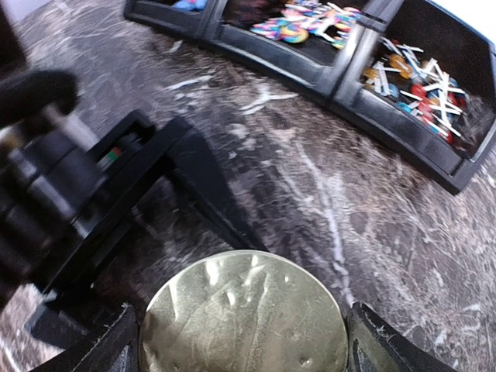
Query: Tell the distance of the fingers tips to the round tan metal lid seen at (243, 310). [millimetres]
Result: approx. 6 millimetres
